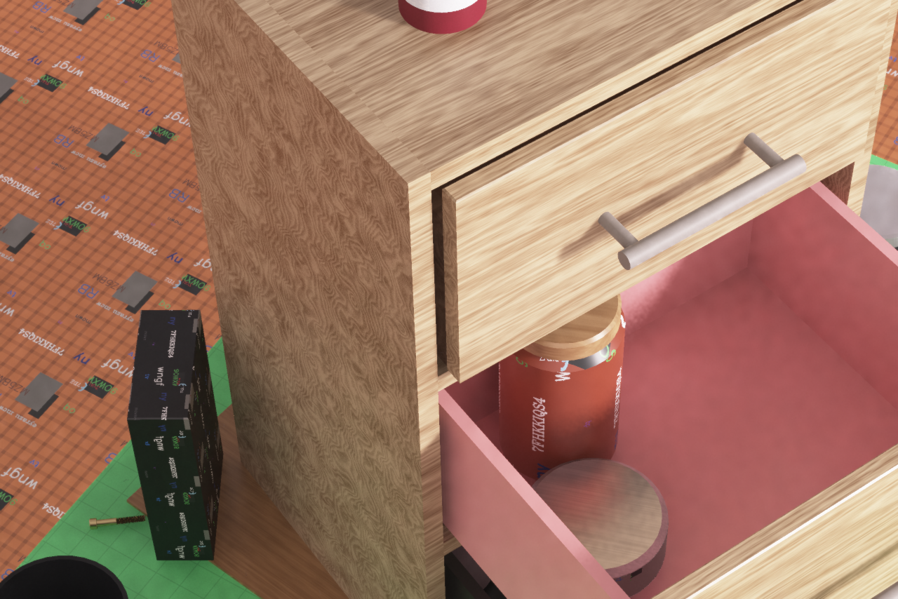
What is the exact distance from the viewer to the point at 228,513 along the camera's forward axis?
1.55 m

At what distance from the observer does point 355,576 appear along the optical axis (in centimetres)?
146.4

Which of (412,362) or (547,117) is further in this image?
(412,362)

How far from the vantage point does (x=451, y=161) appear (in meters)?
1.08

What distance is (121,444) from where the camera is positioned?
250.1cm

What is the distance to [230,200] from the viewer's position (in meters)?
1.32

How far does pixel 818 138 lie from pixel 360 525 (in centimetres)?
38.1

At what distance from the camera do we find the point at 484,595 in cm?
134.8

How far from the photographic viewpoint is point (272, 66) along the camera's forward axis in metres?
1.15

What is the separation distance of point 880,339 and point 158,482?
1.548ft

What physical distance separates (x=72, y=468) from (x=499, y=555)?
1288mm

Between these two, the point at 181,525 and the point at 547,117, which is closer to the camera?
the point at 547,117

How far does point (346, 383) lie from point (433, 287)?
6.67 inches

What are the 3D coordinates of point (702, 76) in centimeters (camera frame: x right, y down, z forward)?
(13.0, -11.4, 114.1)

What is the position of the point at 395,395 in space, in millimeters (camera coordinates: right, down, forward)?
(-30, 53, 1229)

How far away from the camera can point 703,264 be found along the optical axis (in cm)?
141.6

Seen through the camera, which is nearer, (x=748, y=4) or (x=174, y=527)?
(x=748, y=4)
